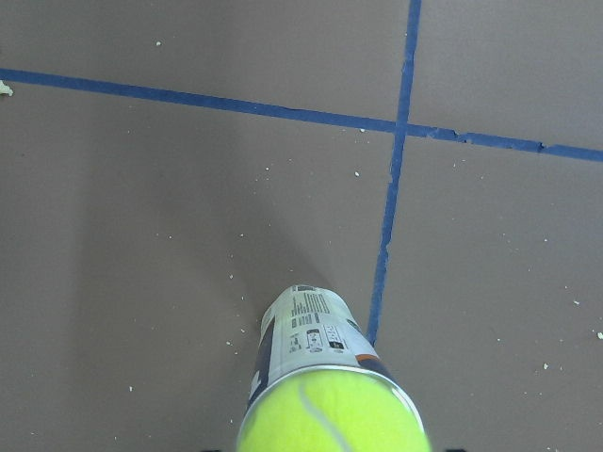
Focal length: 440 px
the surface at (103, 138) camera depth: 37.4 cm
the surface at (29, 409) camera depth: 38.2 cm
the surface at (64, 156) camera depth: 37.3 cm
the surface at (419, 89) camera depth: 38.0 cm
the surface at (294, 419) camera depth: 17.8 cm
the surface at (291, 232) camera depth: 38.2 cm
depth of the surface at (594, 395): 40.0 cm
